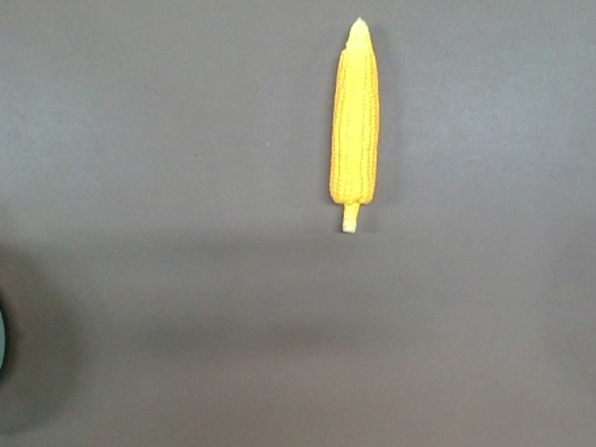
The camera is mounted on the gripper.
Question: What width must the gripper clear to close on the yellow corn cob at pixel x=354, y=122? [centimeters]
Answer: 4.5

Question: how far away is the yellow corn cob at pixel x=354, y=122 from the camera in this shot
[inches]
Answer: 20.5

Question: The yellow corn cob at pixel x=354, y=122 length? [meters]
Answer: 0.210

